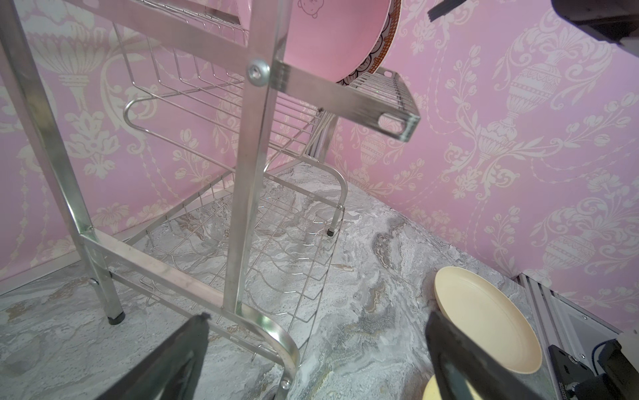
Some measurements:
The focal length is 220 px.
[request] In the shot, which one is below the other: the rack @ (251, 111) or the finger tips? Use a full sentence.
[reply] In the shot, the finger tips are below the rack @ (251, 111).
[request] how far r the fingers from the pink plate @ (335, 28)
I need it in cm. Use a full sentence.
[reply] The Euclidean distance from the gripper fingertips to the pink plate @ (335, 28) is 30.5 cm.
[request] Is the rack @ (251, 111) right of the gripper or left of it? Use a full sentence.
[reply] Relative to the end effector, the rack @ (251, 111) falls on the left.
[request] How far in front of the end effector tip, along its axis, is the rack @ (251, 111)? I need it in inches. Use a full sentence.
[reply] For the fingertips to be even with the rack @ (251, 111), the arm must advance 1.8 in.
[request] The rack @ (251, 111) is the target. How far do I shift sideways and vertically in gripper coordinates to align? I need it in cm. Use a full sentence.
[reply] The sideways and vertical offset from the gripper's axis to the rack @ (251, 111) is 2.8 cm left and 7.4 cm up.
